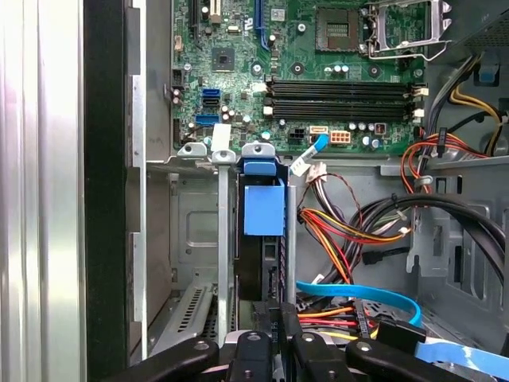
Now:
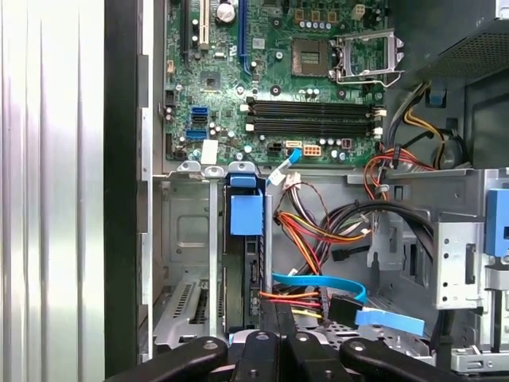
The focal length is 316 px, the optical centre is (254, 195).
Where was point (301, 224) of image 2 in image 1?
[328, 221]
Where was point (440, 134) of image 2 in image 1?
[497, 115]
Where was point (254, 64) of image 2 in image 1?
[272, 38]
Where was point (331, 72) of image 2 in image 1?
[362, 45]
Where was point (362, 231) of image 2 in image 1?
[400, 230]
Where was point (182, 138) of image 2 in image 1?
[191, 125]
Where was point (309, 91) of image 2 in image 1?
[337, 68]
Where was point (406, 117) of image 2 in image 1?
[453, 96]
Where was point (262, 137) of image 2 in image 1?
[282, 122]
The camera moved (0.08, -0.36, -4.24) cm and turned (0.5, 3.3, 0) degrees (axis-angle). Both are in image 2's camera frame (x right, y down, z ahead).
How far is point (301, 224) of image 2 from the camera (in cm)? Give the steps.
In image 1: (328, 221)
Lens distortion: small
Corrected for the turn = (328, 221) rotated by (-0.5, -3.3, 0) degrees = (309, 223)
Parallax in x = 309 - 301 = 8 px, too small to triangulate
Depth ≈ 30.2 cm
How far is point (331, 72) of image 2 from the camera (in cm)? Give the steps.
In image 1: (362, 45)
Lens distortion: small
Corrected for the turn = (362, 45) rotated by (-0.5, -3.3, 0) degrees = (342, 51)
Parallax in y = 51 - 72 = -21 px
Pixels from centre = 51 - 195 = -144 px
Depth = (focal length × move down - pixels from centre × move ahead) / parallax = (316 × (-0.36) - (-144) × (-4.24)) / (-21) = (-113.76 - 610.56) / (-21) = -724.32 / (-21) = 34.5 cm
